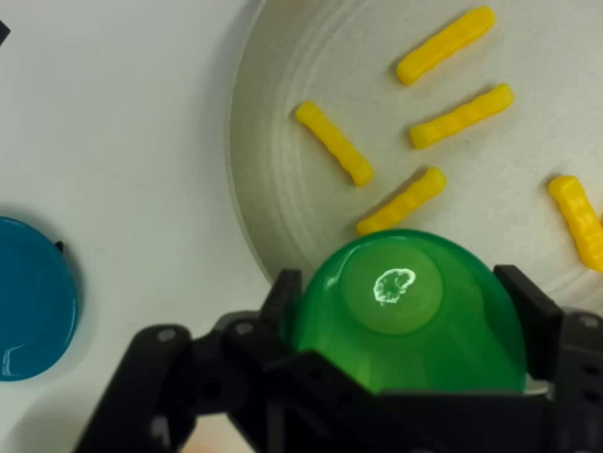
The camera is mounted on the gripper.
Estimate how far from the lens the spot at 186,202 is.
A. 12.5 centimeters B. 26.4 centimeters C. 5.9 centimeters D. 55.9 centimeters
B

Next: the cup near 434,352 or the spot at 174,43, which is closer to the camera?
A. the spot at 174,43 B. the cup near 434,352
B

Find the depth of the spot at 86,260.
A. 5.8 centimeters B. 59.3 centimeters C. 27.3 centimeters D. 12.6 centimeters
C

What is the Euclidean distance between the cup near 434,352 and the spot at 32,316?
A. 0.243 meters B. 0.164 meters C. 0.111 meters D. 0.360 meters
A

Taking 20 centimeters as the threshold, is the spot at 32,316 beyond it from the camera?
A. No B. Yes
B

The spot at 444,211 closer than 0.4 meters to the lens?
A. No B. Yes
B

